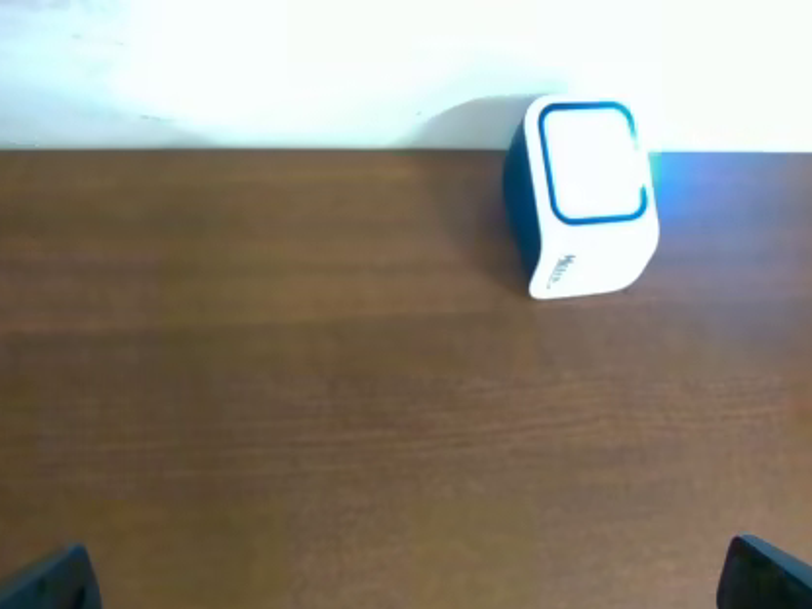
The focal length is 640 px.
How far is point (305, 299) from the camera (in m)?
0.452
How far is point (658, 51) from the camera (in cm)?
46.4
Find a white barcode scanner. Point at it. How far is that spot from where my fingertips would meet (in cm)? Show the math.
Where the fingertips would meet: pixel (409, 578), depth: about 9.5 cm
White barcode scanner: pixel (578, 188), depth: about 44.1 cm
Ahead = object depth - fingertip depth = 44.1 - 9.5 = 34.6 cm
Right of the fingertips: about 11.5 cm
Down from the fingertips: about -14.9 cm
Total distance = sqrt(ahead^2 + right^2 + down^2) = sqrt(34.6^2 + 11.5^2 + (-14.9)^2) = 39.4 cm
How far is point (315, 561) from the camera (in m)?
0.381
